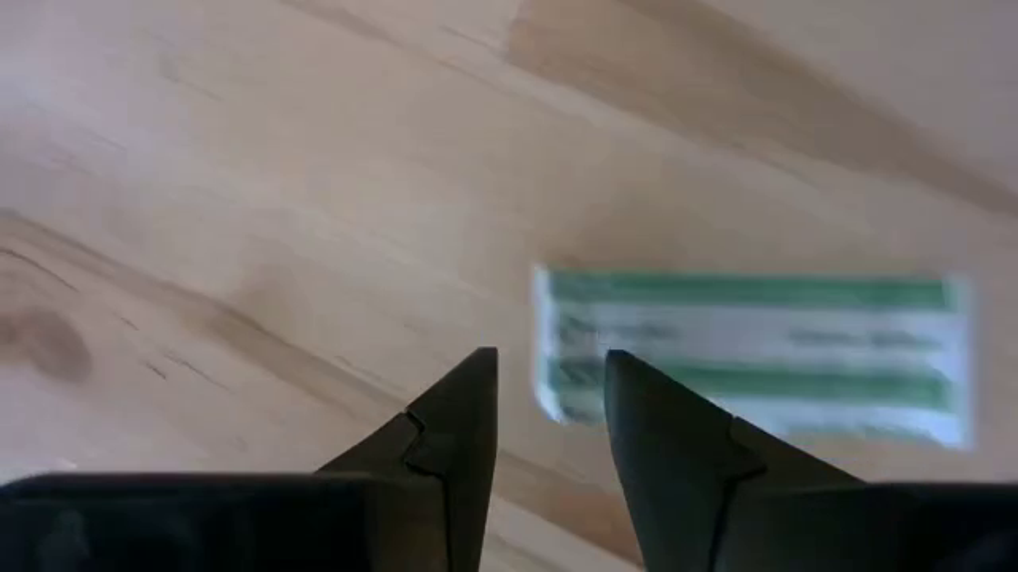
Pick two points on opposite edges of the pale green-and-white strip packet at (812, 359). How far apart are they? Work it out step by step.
True size ≈ 9.1 cm
Edges: (534, 351), (973, 364)
Apparent size = √((973 - 534)² + (364 - 351)²) = 439 px
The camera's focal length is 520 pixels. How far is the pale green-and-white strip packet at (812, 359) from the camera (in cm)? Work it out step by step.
Distance from the camera = focal length × true size / apparent size = 520 × 9.1 / 439 = 10.8 cm
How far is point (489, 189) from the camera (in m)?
0.119
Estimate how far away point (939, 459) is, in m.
0.106
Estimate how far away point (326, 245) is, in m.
0.126
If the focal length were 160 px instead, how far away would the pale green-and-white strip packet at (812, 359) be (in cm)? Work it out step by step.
Distance from the camera = focal length × true size / apparent size = 160 × 9.1 / 439 = 3.3 cm
